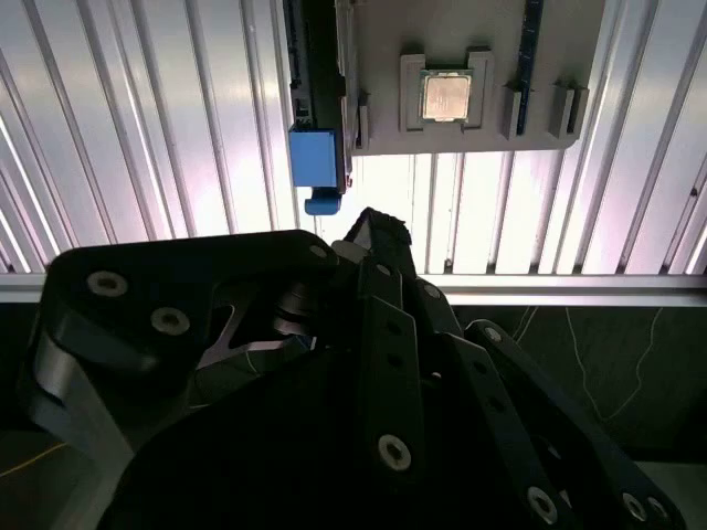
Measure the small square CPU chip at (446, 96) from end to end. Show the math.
Real size ≈ 3.6 cm
Opposite edges: (446, 70), (446, 122)
Apparent size = 122 - 70 = 52 px
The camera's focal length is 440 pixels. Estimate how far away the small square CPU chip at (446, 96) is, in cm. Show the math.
Distance from the camera = focal length * real size / apparent size = 440 * 3.6 / 52 = 30.5 cm
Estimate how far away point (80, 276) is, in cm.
7.2
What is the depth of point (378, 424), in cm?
6.7
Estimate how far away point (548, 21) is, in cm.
29.7
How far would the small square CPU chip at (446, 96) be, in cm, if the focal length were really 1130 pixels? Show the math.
Distance from the camera = focal length * real size / apparent size = 1130 * 3.6 / 52 = 78.2 cm
